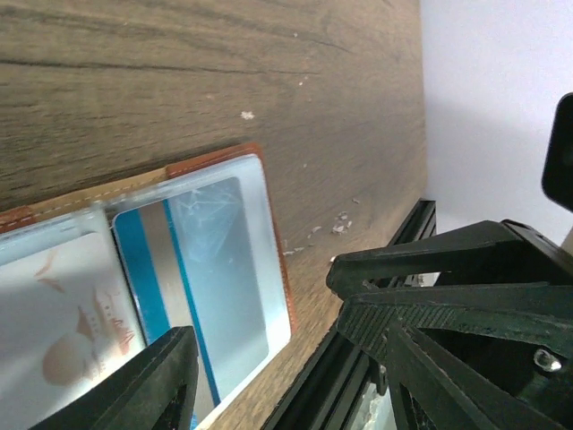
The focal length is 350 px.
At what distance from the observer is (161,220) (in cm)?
11.3

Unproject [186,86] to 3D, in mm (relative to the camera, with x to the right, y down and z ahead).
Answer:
(-40, -51, 135)

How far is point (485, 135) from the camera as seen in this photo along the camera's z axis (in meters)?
0.573

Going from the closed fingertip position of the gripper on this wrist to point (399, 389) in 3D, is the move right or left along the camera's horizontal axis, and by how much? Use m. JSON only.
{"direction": "right", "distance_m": 0.026}

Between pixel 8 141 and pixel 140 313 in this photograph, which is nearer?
pixel 8 141

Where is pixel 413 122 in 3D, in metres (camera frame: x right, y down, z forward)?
(0.171, -0.133, 0.486)

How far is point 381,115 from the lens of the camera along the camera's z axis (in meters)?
0.358

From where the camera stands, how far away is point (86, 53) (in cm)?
10.2

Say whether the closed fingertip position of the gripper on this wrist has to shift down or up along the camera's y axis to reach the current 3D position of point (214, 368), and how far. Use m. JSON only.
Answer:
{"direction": "down", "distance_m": 0.024}

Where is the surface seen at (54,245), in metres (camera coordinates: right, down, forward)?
(-0.059, 0.007, 0.086)

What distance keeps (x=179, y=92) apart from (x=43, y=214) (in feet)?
0.216

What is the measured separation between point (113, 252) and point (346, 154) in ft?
0.689

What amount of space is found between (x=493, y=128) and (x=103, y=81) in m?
0.608

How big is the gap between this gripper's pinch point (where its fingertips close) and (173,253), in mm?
51

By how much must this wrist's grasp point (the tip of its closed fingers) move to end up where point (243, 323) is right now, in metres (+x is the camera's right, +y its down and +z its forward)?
(-0.020, 0.010, 0.054)

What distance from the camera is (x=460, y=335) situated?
13.6 centimetres

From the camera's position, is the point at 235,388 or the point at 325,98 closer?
the point at 235,388

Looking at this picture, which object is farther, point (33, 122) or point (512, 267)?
point (512, 267)

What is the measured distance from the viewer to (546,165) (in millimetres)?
139

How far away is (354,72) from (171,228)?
0.764 feet

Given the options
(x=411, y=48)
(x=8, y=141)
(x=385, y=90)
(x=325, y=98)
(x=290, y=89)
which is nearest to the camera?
(x=8, y=141)

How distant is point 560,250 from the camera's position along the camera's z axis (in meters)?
0.146

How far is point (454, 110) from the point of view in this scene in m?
0.583

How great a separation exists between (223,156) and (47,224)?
0.232 ft

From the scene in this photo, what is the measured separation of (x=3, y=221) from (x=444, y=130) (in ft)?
2.078

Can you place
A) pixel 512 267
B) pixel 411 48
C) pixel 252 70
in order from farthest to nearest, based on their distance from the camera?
1. pixel 411 48
2. pixel 252 70
3. pixel 512 267

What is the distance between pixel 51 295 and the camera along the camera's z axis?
8.5 centimetres
